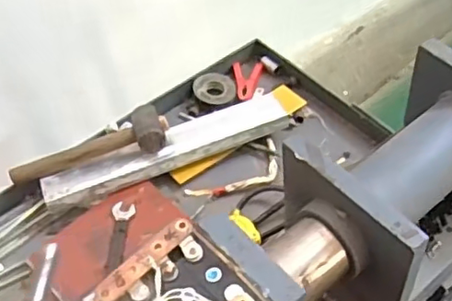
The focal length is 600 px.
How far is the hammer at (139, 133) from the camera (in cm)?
94.7
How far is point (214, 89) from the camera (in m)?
1.08
